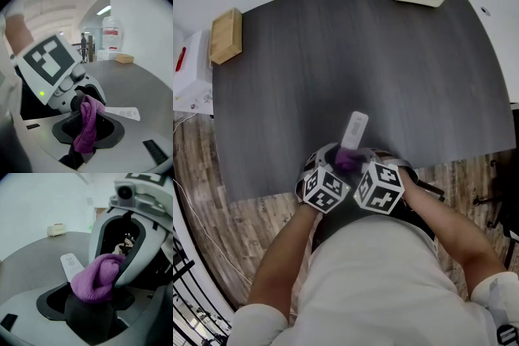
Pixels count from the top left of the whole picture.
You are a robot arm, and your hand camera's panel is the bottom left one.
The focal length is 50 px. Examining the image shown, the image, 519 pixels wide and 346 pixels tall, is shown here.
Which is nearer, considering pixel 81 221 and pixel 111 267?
pixel 111 267

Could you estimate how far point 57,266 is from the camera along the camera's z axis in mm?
156

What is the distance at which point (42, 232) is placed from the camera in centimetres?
47.6

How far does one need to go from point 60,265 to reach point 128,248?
1523 mm

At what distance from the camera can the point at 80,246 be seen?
11.68 inches

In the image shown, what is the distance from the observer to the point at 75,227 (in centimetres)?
97.6

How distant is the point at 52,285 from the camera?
0.105 m

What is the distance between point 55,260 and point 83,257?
0.112 meters

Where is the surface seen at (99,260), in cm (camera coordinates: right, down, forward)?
(1.6, 0.1, 6.1)

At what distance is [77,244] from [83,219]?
1.209 metres

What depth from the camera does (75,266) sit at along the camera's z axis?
100 millimetres

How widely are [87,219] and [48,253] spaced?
157.0 cm

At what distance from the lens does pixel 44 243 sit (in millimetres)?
352

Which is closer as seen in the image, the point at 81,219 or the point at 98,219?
the point at 98,219

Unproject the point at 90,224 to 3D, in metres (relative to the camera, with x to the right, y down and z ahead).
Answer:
(0.105, -1.050, 1.362)

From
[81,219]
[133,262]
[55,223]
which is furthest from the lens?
[81,219]

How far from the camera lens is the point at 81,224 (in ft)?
3.640

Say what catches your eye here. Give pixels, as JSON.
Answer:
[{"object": "bunched cloth", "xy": [94, 281]}]
